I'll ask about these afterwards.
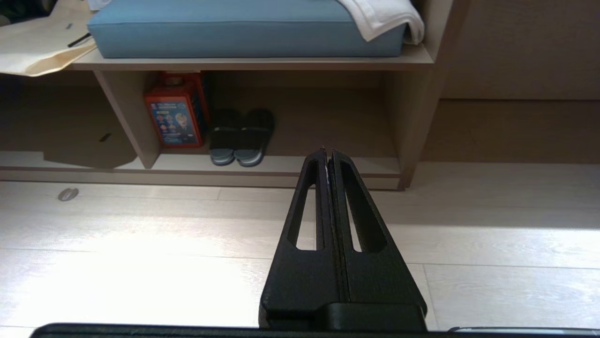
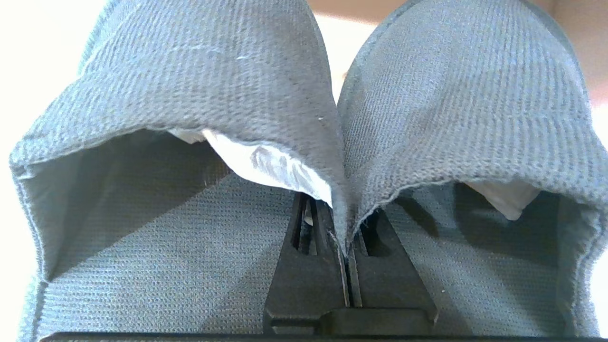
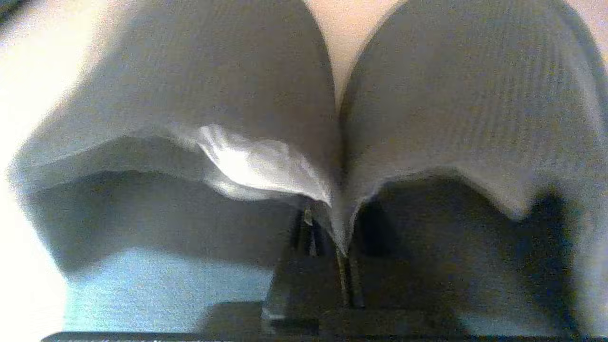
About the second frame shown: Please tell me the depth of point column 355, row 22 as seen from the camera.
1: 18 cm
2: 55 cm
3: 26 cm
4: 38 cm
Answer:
4
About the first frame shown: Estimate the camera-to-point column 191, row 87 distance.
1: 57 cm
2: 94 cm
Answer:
2
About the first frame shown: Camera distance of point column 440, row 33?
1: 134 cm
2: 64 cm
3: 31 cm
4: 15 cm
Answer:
2
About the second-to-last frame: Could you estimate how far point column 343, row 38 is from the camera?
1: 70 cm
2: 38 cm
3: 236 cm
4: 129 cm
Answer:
2
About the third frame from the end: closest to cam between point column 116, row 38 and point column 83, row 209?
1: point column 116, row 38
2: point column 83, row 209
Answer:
1
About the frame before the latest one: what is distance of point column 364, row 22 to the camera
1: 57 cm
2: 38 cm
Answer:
2
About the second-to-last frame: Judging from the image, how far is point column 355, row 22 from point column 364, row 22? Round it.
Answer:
1 cm.
